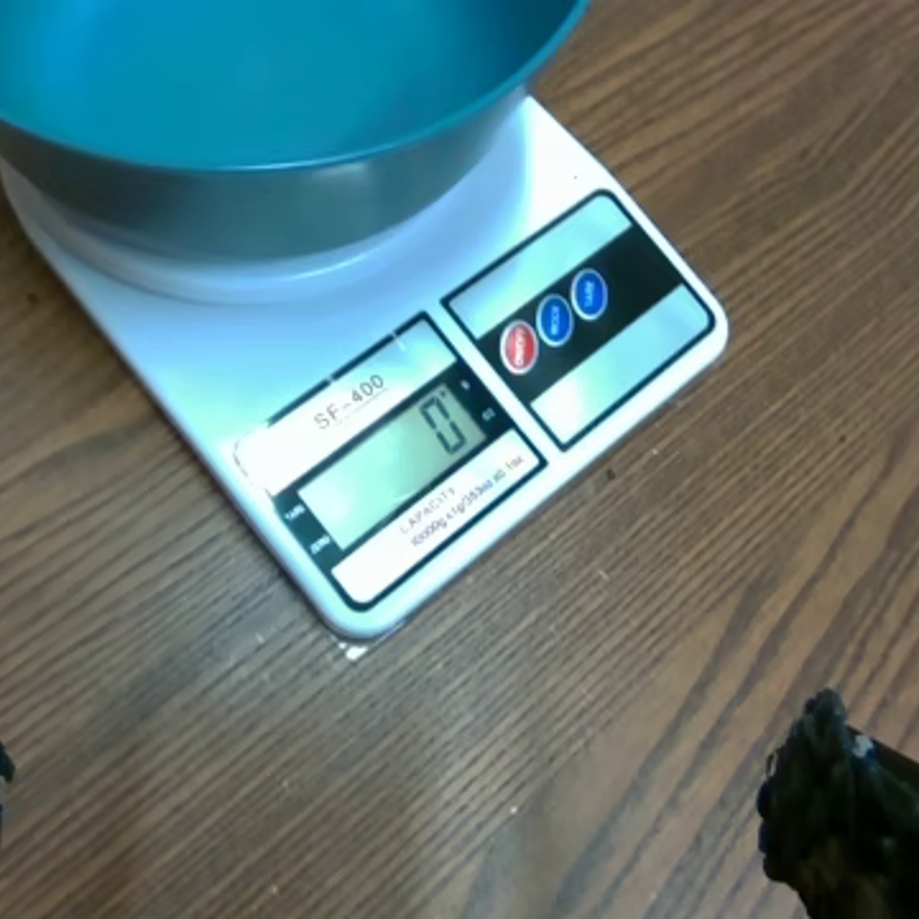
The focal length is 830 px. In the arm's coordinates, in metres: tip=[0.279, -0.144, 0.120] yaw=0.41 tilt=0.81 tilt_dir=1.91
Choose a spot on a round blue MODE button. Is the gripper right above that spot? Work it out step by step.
Round blue MODE button: pixel (588, 292)
Spot straight below the gripper: (355, 759)
Error right in the image ≈ 0.064 m
Error up in the image ≈ 0.130 m
Image right, in the arm's axes = (cos(yaw), sin(yaw)) = (cos(0.41), sin(0.41)) = (0.917, 0.399)
Image up, in the arm's axes = (-sin(yaw), cos(yaw)) = (-0.399, 0.917)
Move = error right × image right + error up × image up = 0.064 × (0.917, 0.399) + 0.130 × (-0.399, 0.917) = (0.007, 0.145) m
Target = tip + move = (0.279, -0.144) + (0.007, 0.145) = (0.286, 0.001) m
Length of the move = √(0.007² + 0.145²) = 0.145 m
Lined up (within 0.02 m)? 0.145 ≥ 0.02, so no
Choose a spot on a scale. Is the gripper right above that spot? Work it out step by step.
Scale: pixel (396, 379)
Spot straight below the gripper: (355, 759)
Error right in the image ≈ 0.008 m
Error up in the image ≈ 0.099 m
Image right, in the arm's axes = (cos(yaw), sin(yaw)) = (cos(0.41), sin(0.41)) = (0.917, 0.399)
Image up, in the arm's axes = (-sin(yaw), cos(yaw)) = (-0.399, 0.917)
Move = error right × image right + error up × image up = 0.008 × (0.917, 0.399) + 0.099 × (-0.399, 0.917) = (-0.032, 0.094) m
Target = tip + move = (0.279, -0.144) + (-0.032, 0.094) = (0.247, -0.050) m
Length of the move = √((-0.032)² + 0.094²) = 0.099 m
Lined up (within 0.02 m)? 0.099 ≥ 0.02, so no
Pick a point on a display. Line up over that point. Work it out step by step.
Display: pixel (430, 435)
Spot straight below the gripper: (355, 759)
Error right in the image ≈ 0.017 m
Error up in the image ≈ 0.083 m
Image right, in the arm's axes = (cos(yaw), sin(yaw)) = (cos(0.41), sin(0.41)) = (0.917, 0.399)
Image up, in the arm's axes = (-sin(yaw), cos(yaw)) = (-0.399, 0.917)
Move = error right × image right + error up × image up = 0.017 × (0.917, 0.399) + 0.083 × (-0.399, 0.917) = (-0.018, 0.083) m
Target = tip + move = (0.279, -0.144) + (-0.018, 0.083) = (0.261, -0.061) m
Length of the move = √((-0.018)² + 0.083²) = 0.085 m
Lined up to begin with (within 0.02 m)? 0.085 ≥ 0.02, so no
